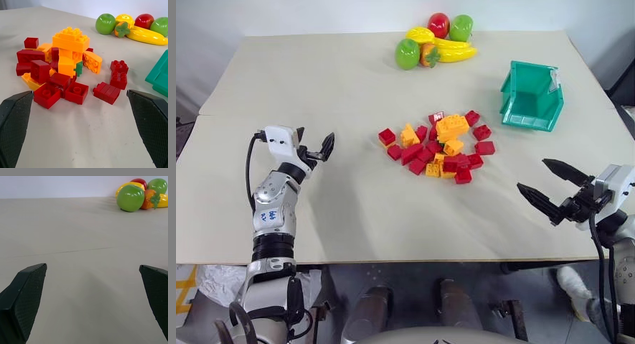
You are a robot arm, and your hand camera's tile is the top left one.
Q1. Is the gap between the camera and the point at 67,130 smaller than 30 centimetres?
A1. Yes.

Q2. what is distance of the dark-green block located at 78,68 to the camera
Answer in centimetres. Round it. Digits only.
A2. 26

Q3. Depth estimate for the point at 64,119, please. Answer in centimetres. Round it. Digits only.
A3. 19

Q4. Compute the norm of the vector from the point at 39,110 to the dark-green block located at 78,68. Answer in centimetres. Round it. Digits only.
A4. 10

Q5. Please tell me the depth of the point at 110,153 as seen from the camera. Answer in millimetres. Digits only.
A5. 157

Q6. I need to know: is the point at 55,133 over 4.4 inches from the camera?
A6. Yes.

